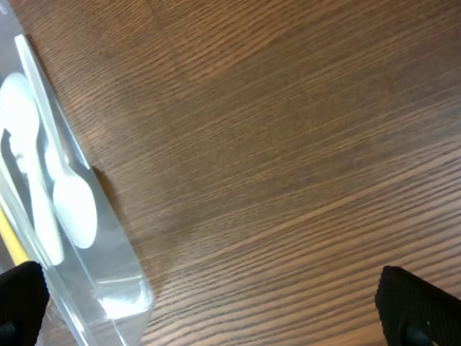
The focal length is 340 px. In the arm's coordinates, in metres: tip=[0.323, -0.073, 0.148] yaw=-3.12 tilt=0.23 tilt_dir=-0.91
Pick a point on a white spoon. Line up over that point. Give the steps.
White spoon: at (16, 102)
Spot straight below the gripper: (243, 151)
Offset right in the image ~ -0.178 m
Offset up in the image ~ 0.031 m
Image right, in the arm's axes = (cos(yaw), sin(yaw)) = (cos(-3.12), sin(-3.12)) = (-1.000, -0.022)
Image up, in the arm's axes = (-sin(yaw), cos(yaw)) = (0.022, -1.000)
Move = offset right * image right + offset up * image up = -0.178 * (-1.000, -0.022) + 0.031 * (0.022, -1.000) = (0.179, -0.027) m
Target = tip + move = (0.323, -0.073) + (0.179, -0.027) = (0.502, -0.100) m
Distance to move = sqrt(0.179**2 + (-0.027)**2) = 0.181 m
Already lined up (within 0.02 m)? 0.181 >= 0.02, so no
